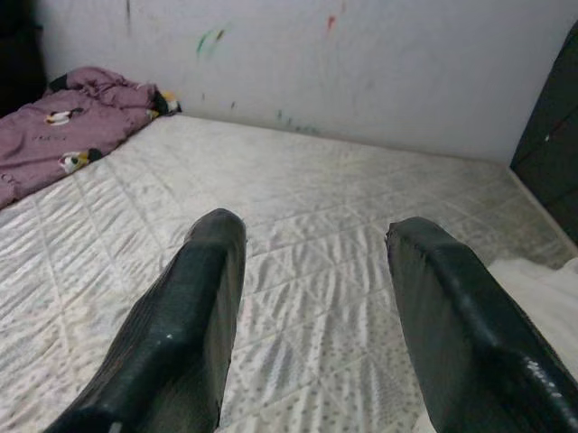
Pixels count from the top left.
Let me check the distance from point (330,59) to point (69,204). Report lengths in cm. Roughly is fine. Leave out the unit.
90
What's the depth of point (194,296) in this frame in cm? Roughly is fine. Leave out the unit.
6
Give me the range from the camera to point (540,37). Report lengths in cm. Roughly is fine. Leave out the unit.
105
From the camera's point of view, is point (249,165) or point (69,204) farther away?
point (249,165)
How far does point (314,394) lie from the point of view of this shot in cm? Roughly is fine. Leave out the unit.
50
Is point (79,263) farther from the camera than point (330,59), or is it the other way around?
point (330,59)
